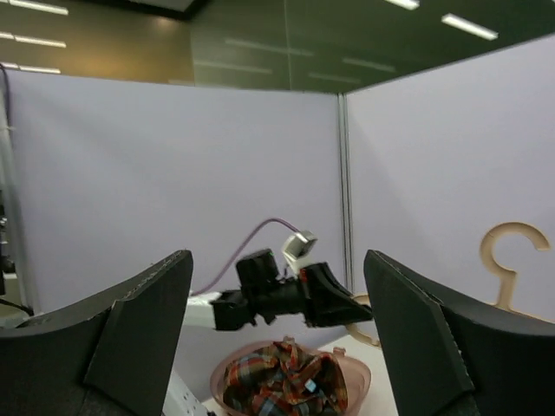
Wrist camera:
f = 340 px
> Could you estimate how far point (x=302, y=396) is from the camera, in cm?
About 83.0 cm
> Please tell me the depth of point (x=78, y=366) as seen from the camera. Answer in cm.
About 6.9 cm
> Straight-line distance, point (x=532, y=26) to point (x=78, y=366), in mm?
About 2999 mm
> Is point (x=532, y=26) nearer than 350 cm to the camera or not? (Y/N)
Y
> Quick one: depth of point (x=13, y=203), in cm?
About 74.6 cm
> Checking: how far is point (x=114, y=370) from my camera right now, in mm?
About 83 mm
